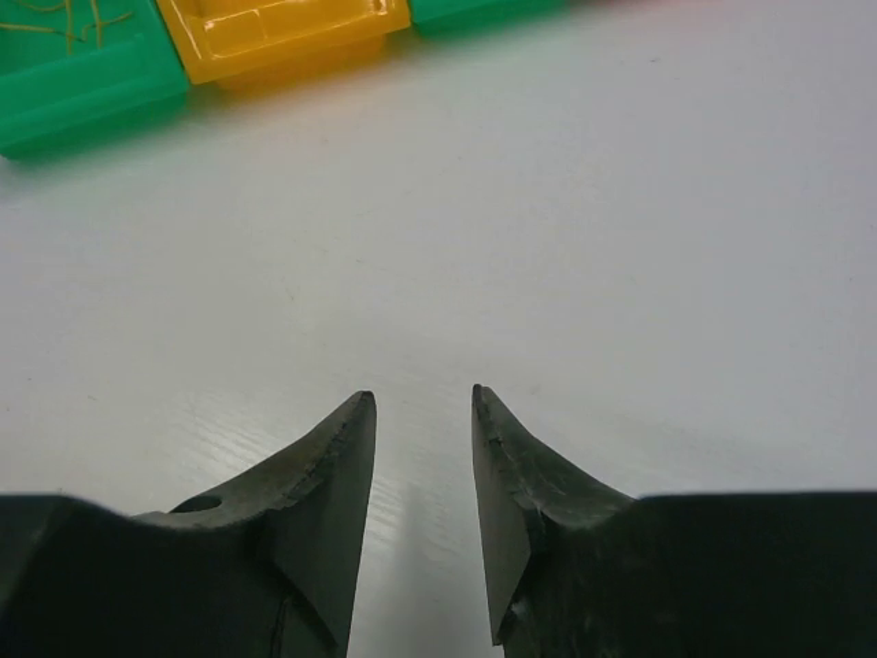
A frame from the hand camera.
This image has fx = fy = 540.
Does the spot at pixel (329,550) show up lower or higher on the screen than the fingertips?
The spot at pixel (329,550) is lower in the camera image.

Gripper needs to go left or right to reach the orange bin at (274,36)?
It's left for the orange bin at (274,36).

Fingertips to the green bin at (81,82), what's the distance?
About 24.6 cm from the green bin at (81,82).

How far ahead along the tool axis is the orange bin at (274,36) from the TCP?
Still 21.3 cm.

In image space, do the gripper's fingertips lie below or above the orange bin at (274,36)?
In the image, the gripper's fingertips are below the orange bin at (274,36).

